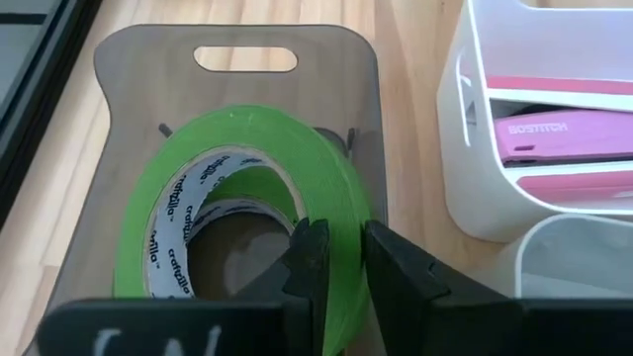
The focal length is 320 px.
1. The smoky translucent bin at pixel <129, 73>: left or right of the hand?
left
2. Horizontal alignment with the bright green tape roll at pixel <242, 188> requires moving which way, left or right?
left
3. Would the gripper still be short of the bright green tape roll at pixel <242, 188> after advancing 3.3 centimeters in the direction it points? (Y/N)
Y.
